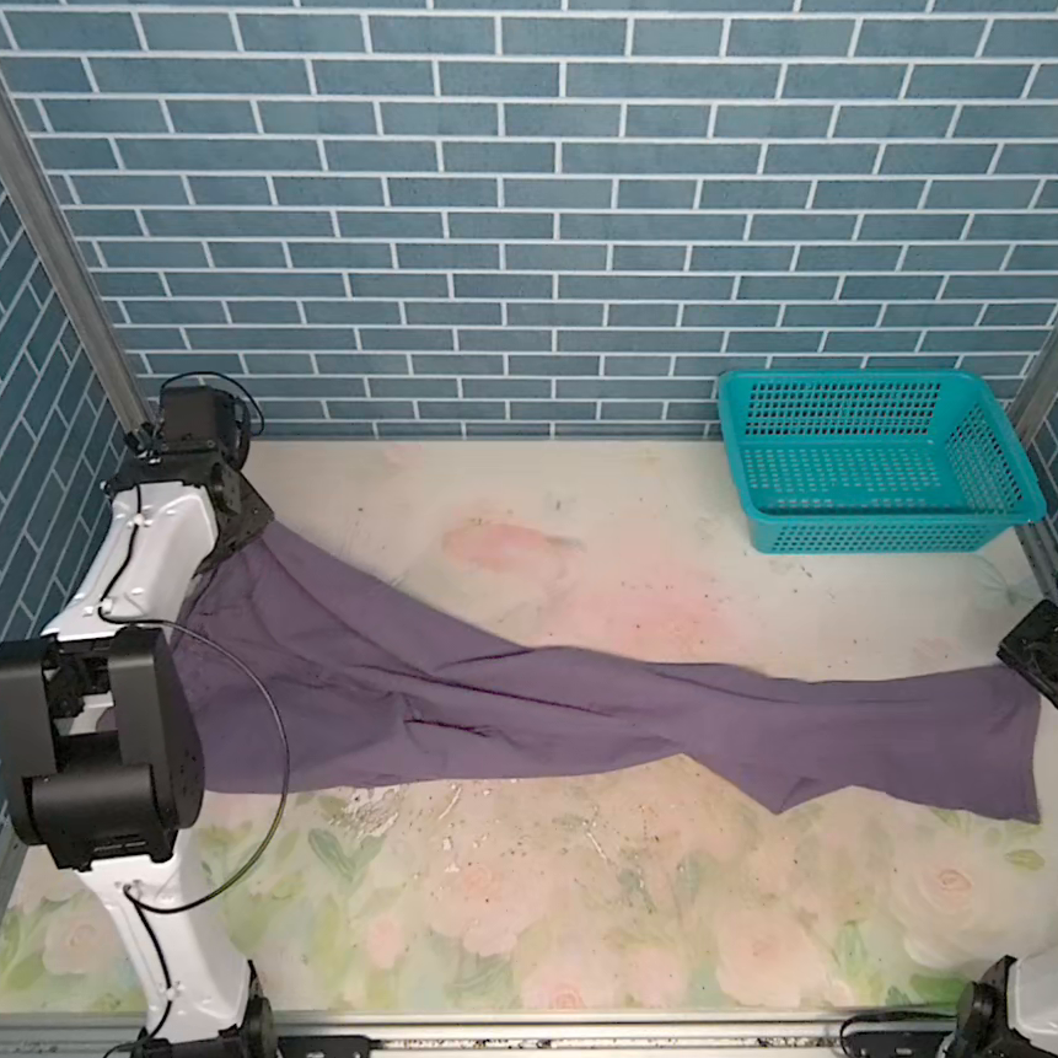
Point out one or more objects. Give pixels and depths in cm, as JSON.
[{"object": "teal plastic basket", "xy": [814, 462], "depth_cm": 121.6}]
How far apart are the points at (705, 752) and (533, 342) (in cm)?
54.5
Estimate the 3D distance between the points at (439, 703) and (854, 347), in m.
0.685
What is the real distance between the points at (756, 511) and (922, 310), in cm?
33.7
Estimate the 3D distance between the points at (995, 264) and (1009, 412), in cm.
25.4
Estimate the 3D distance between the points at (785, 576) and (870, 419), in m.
0.278
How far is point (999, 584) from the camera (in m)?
1.096
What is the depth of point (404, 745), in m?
0.888
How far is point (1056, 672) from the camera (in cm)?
81.6
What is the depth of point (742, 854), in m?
0.886
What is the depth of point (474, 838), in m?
0.890
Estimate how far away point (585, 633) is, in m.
1.056
